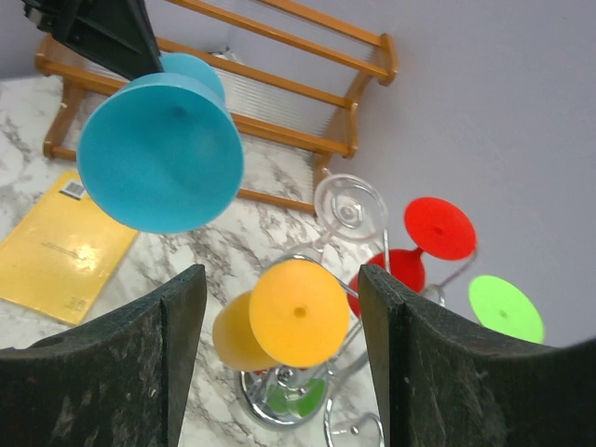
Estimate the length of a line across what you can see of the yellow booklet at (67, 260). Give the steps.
Actual span ≈ 15.9 cm
Opposite edges: (21, 220), (101, 291)
Apparent span = √((101 - 21)² + (291 - 220)²) = 107 px
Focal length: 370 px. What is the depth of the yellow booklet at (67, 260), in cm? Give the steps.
Distance from the camera = focal length × actual span / apparent span = 370 × 15.9 / 107 = 55.0 cm
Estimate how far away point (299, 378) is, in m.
0.537
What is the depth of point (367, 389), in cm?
60.6
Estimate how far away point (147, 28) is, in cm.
29.0
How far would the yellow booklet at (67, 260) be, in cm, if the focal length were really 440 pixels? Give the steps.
Distance from the camera = focal length × actual span / apparent span = 440 × 15.9 / 107 = 65.4 cm
